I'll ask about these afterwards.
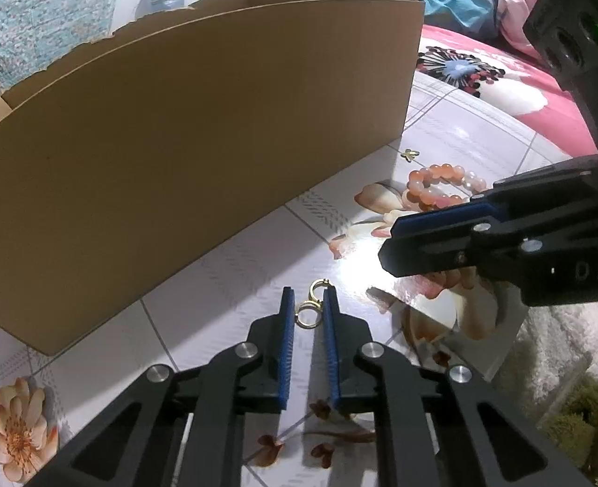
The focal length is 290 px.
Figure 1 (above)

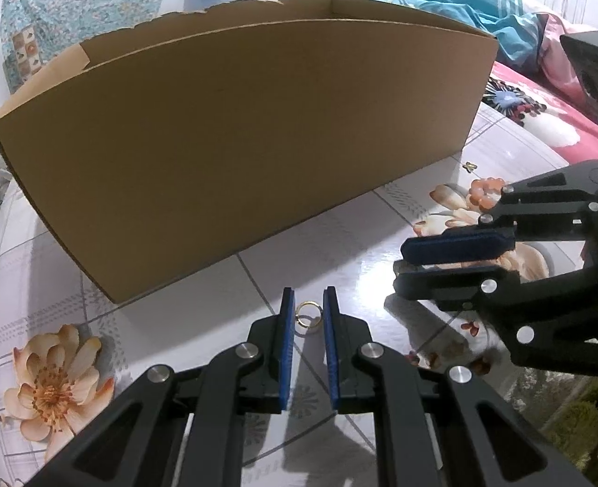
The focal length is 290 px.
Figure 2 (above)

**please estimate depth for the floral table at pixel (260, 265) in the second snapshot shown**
Approximately 152 mm

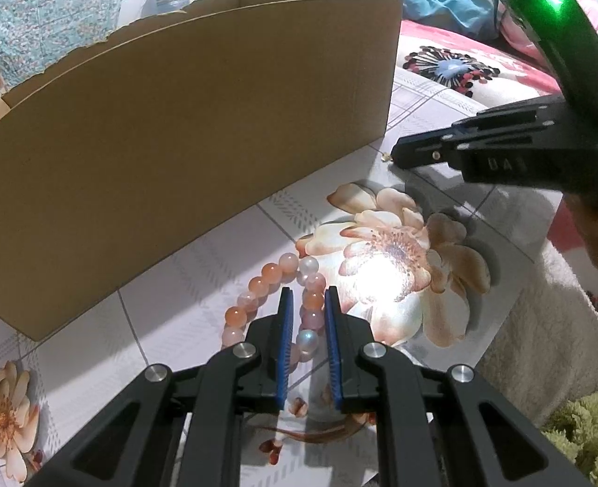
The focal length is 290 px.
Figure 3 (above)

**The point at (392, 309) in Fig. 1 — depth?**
Approximately 128 mm

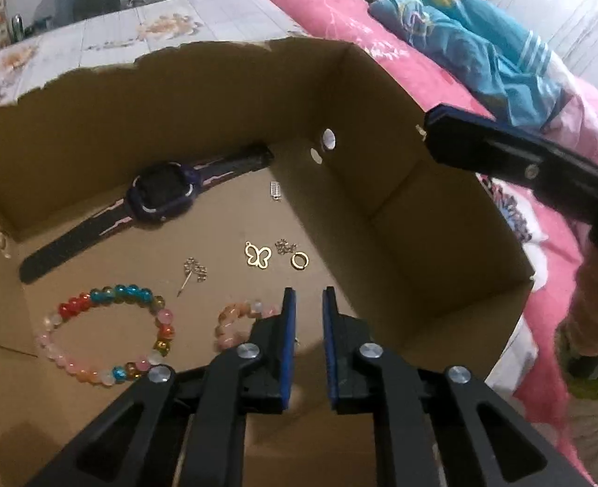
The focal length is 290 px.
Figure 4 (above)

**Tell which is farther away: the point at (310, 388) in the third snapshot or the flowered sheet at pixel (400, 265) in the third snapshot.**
The flowered sheet at pixel (400, 265) in the third snapshot

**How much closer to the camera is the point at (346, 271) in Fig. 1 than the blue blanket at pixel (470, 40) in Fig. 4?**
265 mm

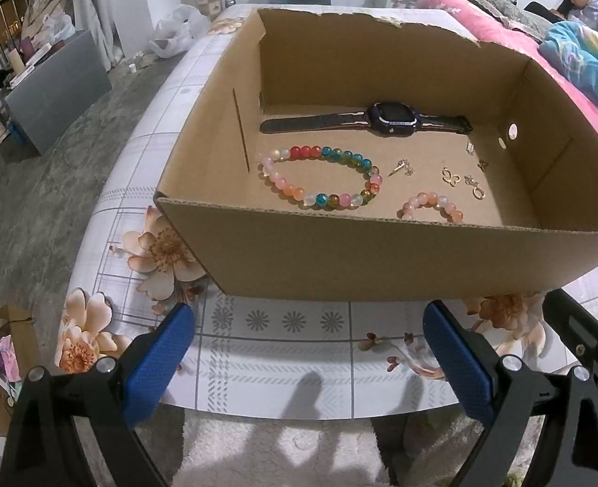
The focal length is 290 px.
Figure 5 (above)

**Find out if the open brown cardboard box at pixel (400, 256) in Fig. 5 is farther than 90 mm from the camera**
Yes

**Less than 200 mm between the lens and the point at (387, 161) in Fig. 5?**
No

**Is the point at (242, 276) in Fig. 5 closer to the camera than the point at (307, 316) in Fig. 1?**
No

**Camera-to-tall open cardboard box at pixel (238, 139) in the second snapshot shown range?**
Approximately 104 mm

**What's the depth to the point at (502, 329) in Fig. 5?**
Approximately 175 mm

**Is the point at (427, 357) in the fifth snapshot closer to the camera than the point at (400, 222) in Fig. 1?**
No

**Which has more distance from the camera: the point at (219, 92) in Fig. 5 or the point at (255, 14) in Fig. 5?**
The point at (255, 14) in Fig. 5

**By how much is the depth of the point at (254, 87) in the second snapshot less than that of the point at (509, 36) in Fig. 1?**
278 mm

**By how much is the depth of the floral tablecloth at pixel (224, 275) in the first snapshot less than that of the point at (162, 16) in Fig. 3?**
58 mm

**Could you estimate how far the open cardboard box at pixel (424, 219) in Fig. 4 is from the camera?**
Approximately 195 mm

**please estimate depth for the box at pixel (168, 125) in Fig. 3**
Approximately 102 mm

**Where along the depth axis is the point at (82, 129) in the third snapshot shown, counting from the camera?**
Approximately 77 mm

